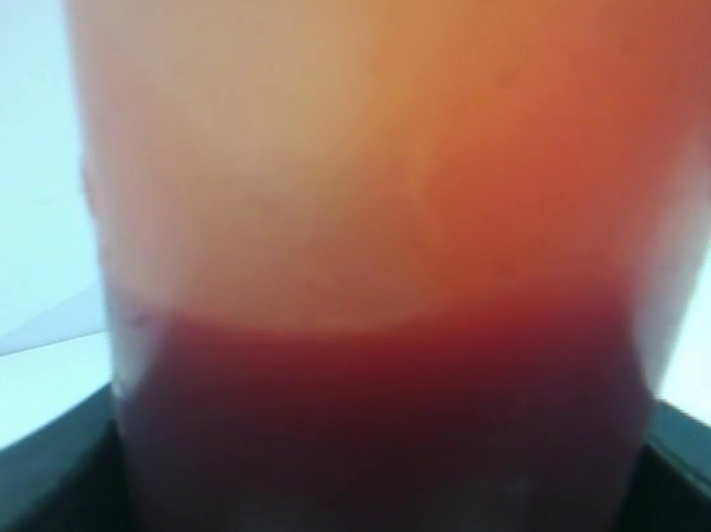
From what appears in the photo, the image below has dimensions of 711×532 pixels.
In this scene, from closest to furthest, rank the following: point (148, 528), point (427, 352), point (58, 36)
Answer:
point (427, 352) < point (148, 528) < point (58, 36)

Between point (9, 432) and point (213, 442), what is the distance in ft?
1.150

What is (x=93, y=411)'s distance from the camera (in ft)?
0.283

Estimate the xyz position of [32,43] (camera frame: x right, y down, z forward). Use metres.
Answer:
(-0.185, -0.127, 0.355)

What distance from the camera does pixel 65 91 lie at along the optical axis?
37.4 centimetres

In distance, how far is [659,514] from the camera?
0.252 feet

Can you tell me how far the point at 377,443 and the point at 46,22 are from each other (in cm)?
37.4

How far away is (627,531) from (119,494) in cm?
6.6

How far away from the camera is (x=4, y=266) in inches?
15.88

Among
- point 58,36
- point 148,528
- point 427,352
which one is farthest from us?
point 58,36

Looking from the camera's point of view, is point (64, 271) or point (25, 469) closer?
point (25, 469)

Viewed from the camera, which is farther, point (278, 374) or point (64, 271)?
point (64, 271)

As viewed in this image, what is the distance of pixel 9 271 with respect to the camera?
1.332 feet

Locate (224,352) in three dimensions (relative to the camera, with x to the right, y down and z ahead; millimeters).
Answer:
(-13, 9, 65)

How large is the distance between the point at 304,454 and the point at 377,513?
1.0 cm

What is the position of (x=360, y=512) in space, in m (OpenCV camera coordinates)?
(0.001, 0.026, 0.068)

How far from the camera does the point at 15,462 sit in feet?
0.235

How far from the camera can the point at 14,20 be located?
34.6 cm

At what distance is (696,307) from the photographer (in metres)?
0.490

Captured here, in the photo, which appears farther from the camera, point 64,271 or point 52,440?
point 64,271

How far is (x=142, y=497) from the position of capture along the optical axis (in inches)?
3.27

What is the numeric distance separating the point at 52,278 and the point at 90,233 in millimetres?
39
